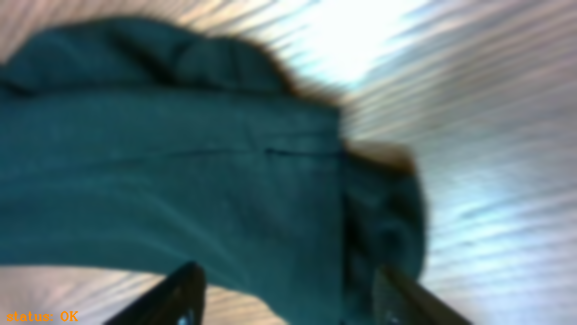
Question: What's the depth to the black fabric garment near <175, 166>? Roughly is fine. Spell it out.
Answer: two hundred four millimetres

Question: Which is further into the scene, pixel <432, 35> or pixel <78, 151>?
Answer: pixel <78, 151>

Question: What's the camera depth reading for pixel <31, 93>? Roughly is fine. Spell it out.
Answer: two hundred twenty-five millimetres

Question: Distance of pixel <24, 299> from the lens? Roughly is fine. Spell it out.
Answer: four hundred thirty-six millimetres

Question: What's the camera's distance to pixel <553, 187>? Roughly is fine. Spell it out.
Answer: one hundred fifty-six millimetres

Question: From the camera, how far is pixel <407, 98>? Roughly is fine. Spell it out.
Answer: one hundred sixty-two millimetres

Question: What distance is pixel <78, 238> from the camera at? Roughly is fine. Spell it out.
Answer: two hundred fifty-three millimetres

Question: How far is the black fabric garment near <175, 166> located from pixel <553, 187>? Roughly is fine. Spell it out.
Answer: two hundred twelve millimetres

